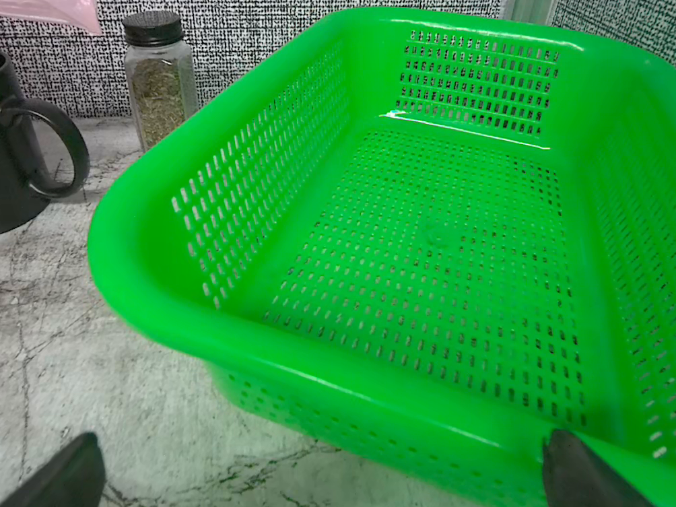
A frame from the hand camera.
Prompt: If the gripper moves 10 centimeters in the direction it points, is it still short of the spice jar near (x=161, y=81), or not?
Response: Yes

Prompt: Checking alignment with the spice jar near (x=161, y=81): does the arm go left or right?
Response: Left

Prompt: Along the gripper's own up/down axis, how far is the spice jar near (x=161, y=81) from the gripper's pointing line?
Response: Up 0.9 centimeters

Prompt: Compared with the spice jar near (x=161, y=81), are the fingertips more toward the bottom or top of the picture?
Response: Bottom

